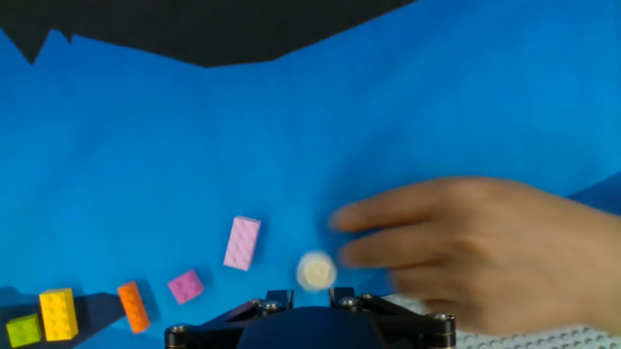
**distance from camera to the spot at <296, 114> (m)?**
0.285 meters

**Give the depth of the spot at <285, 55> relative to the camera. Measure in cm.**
28.0 centimeters

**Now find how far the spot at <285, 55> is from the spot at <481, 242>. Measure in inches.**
6.4 inches

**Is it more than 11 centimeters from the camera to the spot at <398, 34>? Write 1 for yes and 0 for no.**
1

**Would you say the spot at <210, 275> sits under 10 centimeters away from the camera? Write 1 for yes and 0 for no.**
0

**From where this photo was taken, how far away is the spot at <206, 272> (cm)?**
29.7 centimeters

